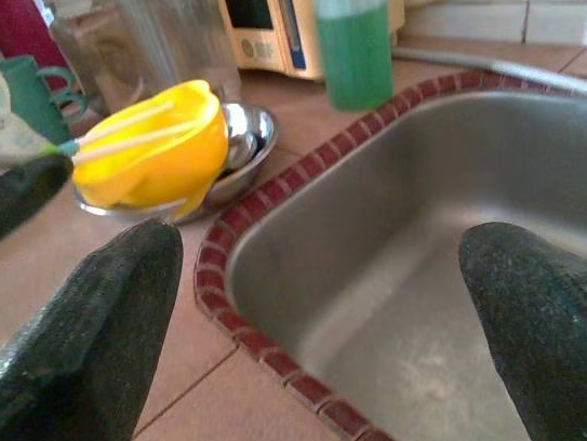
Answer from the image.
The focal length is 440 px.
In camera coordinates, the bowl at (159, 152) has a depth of two hundred sixty-eight millimetres.
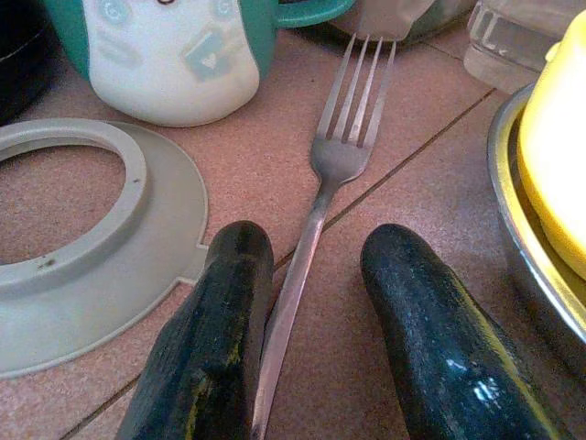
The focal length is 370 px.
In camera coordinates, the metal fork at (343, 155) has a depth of one hundred forty-three millimetres.
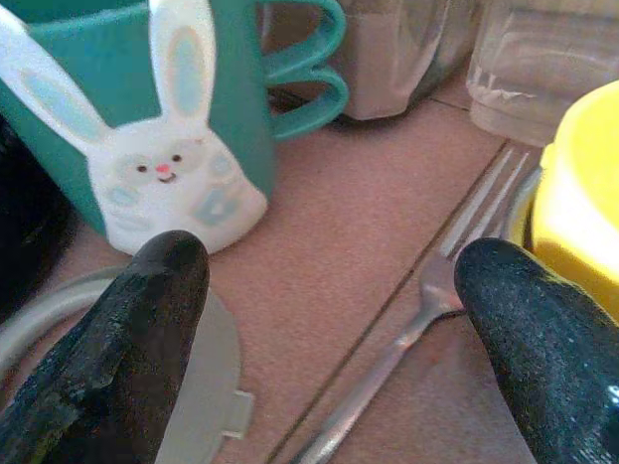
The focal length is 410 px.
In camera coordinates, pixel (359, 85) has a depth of one hundred seventy-two millimetres.
